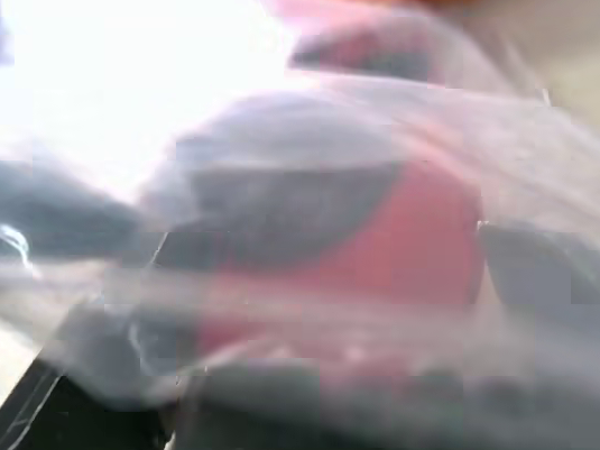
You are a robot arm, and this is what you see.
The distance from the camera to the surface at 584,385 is 3.2 in.
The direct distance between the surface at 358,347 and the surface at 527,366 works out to 1.6 in.
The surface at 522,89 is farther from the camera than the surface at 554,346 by 3.3 in.
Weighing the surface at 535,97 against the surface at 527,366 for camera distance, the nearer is the surface at 527,366.
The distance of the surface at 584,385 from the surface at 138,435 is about 3.2 in.
